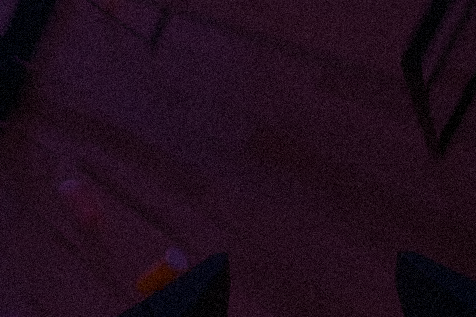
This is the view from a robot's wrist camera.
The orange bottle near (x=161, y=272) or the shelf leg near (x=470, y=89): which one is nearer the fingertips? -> shelf leg
